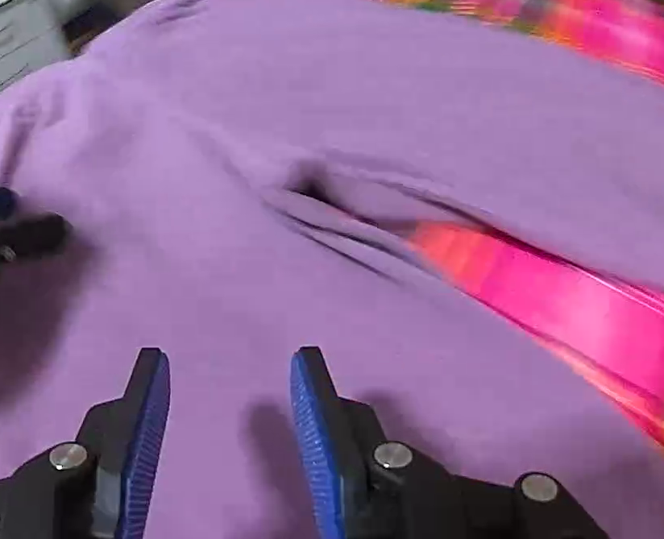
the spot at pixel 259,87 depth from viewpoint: 28 cm
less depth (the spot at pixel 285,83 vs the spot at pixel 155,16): The spot at pixel 285,83
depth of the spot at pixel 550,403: 16 cm
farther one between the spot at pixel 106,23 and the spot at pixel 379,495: The spot at pixel 106,23
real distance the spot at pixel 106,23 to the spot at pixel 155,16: 143 cm
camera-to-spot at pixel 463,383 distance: 17 cm
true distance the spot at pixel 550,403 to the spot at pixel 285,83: 23 cm
